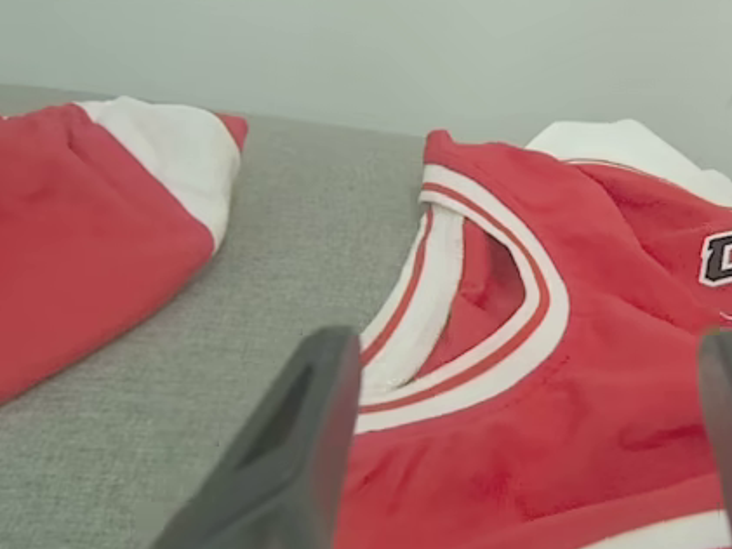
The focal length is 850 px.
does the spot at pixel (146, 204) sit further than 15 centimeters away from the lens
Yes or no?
Yes.
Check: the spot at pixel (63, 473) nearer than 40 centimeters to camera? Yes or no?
Yes.
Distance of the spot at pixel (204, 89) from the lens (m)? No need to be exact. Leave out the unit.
0.64
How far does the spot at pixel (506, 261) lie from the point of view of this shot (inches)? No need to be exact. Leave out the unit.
12
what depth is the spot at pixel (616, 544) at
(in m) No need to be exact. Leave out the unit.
0.19
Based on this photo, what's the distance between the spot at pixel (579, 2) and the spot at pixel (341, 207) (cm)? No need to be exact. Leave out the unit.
33
